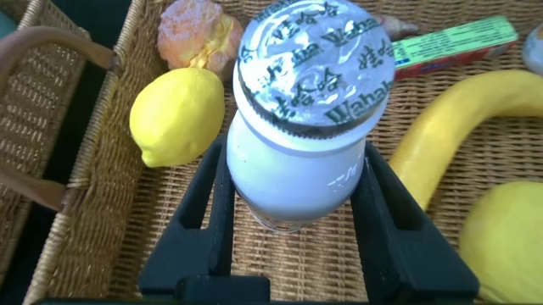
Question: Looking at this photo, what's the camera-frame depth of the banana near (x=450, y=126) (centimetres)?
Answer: Approx. 19.4 cm.

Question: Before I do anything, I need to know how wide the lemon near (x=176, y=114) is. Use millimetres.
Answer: Approx. 70 mm.

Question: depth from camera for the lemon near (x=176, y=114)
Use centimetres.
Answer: Approx. 19.3 cm.

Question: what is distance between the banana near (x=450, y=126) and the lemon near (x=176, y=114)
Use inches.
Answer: Approx. 7.6 in.

